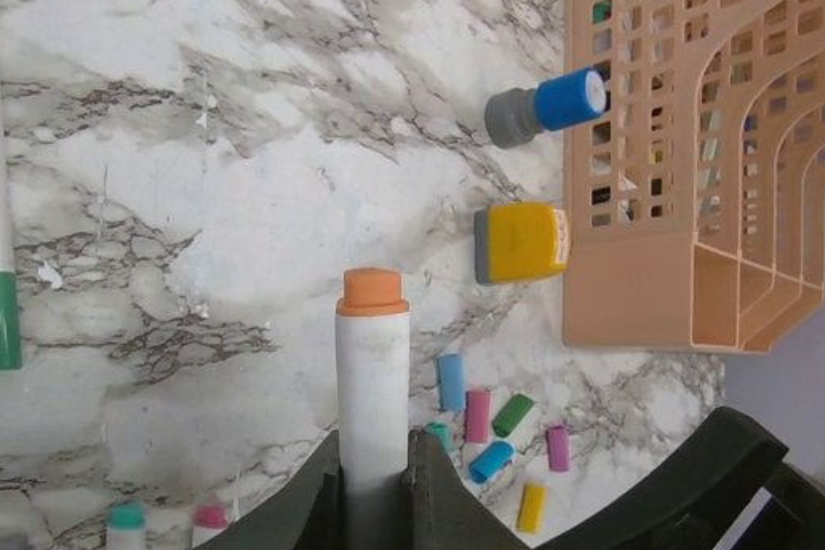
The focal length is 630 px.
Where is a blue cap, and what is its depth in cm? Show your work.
Position in the image: (571, 99)
Endpoints: (535, 111), (605, 88)
Apparent size = √((605 − 535)² + (111 − 88)²) = 74 px
True size ≈ 3.9 cm
Depth = focal length × true size / apparent size = 630 × 3.9 / 74 = 33.2 cm
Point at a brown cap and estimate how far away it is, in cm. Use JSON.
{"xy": [371, 291], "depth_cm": 10.6}
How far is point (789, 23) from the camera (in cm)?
40.7
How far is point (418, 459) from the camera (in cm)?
12.1
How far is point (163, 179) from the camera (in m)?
0.237
